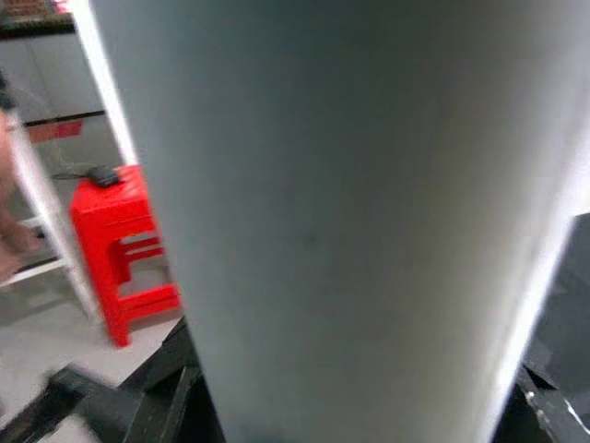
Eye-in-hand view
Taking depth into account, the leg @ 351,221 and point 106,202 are 0.911 metres apart.
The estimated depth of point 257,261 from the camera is 0.046 metres.
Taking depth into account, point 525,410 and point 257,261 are 0.056 metres apart.
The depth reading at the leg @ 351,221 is 0.041 metres.
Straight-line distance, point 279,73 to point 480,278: 0.034 metres.
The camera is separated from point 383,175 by 0.038 metres.
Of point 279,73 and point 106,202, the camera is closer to point 279,73.
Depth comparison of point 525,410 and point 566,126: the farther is point 525,410.
